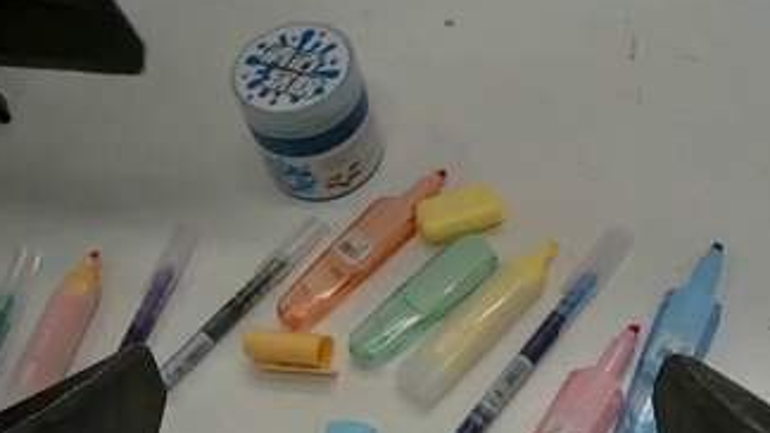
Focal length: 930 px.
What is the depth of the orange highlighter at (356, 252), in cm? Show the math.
True span ≈ 11.5 cm
Opposite edges: (283, 322), (443, 172)
Span in the image = sqrt((443 - 283)^2 + (322 - 172)^2) = 219 px
Distance from the camera = focal length * true span / span in the image = 930 * 11.5 / 219 = 48.8 cm
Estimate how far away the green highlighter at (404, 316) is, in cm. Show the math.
True span ≈ 8.4 cm
Opposite edges: (355, 360), (485, 246)
Span in the image = sqrt((485 - 355)^2 + (360 - 246)^2) = 173 px
Distance from the camera = focal length * true span / span in the image = 930 * 8.4 / 173 = 45.2 cm
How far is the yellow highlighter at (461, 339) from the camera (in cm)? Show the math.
True span ≈ 10.4 cm
Opposite edges: (405, 394), (557, 247)
Span in the image = sqrt((557 - 405)^2 + (394 - 247)^2) = 211 px
Distance from the camera = focal length * true span / span in the image = 930 * 10.4 / 211 = 45.8 cm
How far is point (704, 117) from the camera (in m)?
0.495
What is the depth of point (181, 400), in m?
0.452
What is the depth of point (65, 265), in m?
0.509
